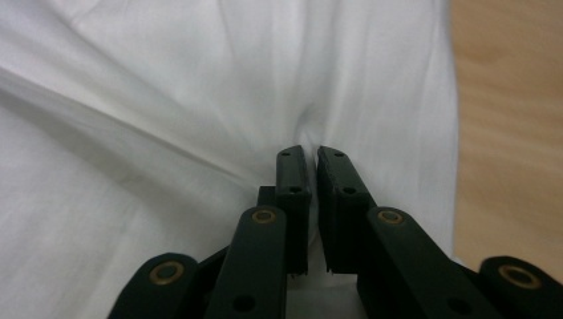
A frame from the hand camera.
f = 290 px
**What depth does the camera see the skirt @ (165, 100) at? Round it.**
It's 11 centimetres away.

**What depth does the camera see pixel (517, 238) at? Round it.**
It's 12 centimetres away.

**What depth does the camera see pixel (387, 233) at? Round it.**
It's 7 centimetres away.

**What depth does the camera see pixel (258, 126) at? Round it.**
It's 11 centimetres away.

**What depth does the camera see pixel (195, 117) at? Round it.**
It's 11 centimetres away.

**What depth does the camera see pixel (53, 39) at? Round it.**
It's 12 centimetres away.

